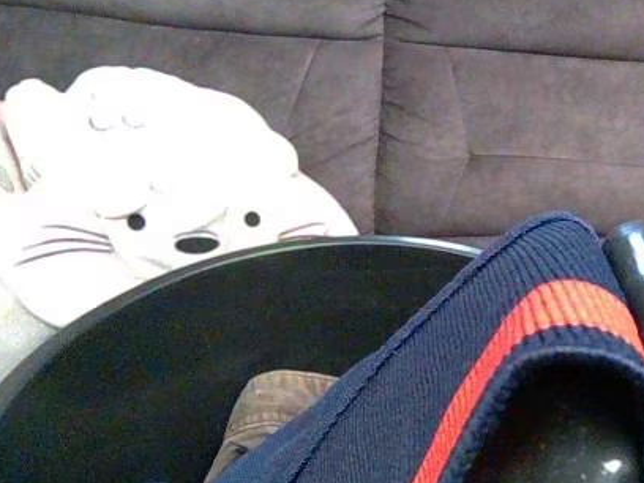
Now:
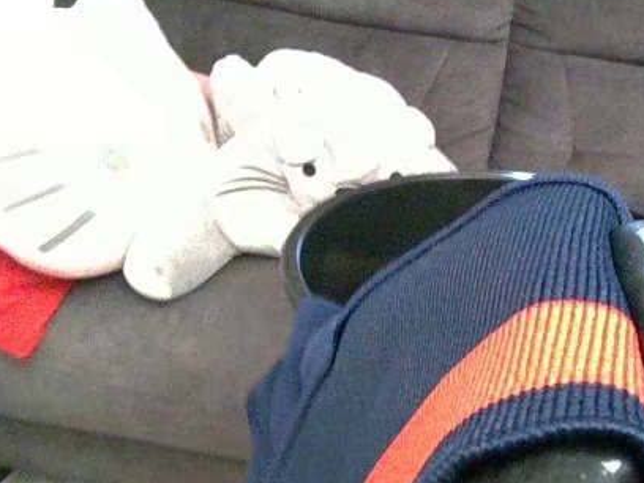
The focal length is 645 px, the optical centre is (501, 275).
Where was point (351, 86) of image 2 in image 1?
[193, 107]
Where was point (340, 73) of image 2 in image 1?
[178, 92]
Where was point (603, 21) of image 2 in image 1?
[488, 7]
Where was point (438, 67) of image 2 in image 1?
[303, 72]
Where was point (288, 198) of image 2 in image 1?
[112, 258]
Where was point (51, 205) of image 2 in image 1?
out of view
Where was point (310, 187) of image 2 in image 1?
[140, 242]
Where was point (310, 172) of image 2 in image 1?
[137, 225]
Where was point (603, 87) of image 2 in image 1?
[496, 82]
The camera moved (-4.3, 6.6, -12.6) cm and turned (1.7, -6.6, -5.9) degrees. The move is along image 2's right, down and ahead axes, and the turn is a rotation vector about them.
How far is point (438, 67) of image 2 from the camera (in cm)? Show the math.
In image 1: (303, 72)
Lens distortion: small
With the camera's turn undone = (303, 72) rotated by (-1.7, 6.6, 5.9) degrees = (403, 83)
Parallax in x = 403 - 438 = -35 px
Pixels from centre = 403 - 501 = -98 px
Depth = (focal length · move right - pixels from centre · move ahead) / parallax = (645 · (-4.3) - (-98) · (-12.6)) / (-35) = (-2773.5 - 1234.8) / (-35) = -4008.3 / (-35) = 114.5 cm
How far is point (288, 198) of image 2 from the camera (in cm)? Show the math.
In image 1: (112, 258)
Lens distortion: small
With the camera's turn undone = (112, 258) rotated by (-1.7, 6.6, 5.9) degrees = (210, 244)
Parallax in x = 210 - 288 = -78 px
Pixels from centre = 210 - 501 = -291 px
Depth = (focal length · move right - pixels from centre · move ahead) / parallax = (645 · (-4.3) - (-291) · (-12.6)) / (-78) = (-2773.5 - 3666.6) / (-78) = -6440.1 / (-78) = 82.6 cm
